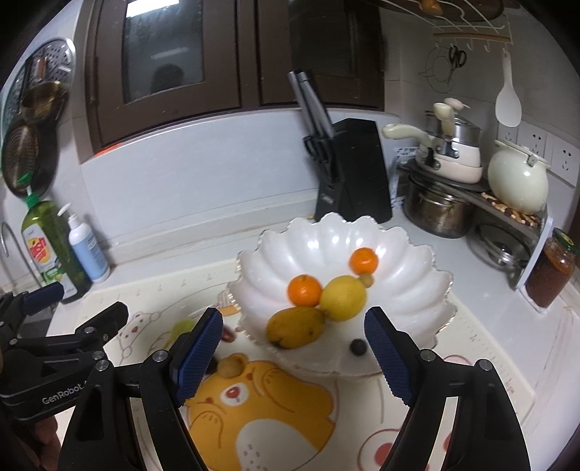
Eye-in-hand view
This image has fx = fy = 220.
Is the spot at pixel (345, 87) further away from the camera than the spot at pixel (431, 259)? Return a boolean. True
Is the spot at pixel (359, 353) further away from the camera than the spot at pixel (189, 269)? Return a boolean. False
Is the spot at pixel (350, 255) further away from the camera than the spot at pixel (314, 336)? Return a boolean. True
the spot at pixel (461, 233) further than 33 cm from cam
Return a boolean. True
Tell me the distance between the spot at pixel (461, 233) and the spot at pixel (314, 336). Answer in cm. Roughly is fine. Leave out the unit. 44
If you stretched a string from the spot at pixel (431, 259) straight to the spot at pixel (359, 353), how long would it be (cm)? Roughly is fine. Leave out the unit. 17
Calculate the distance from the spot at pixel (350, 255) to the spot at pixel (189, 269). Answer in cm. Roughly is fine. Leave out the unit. 29
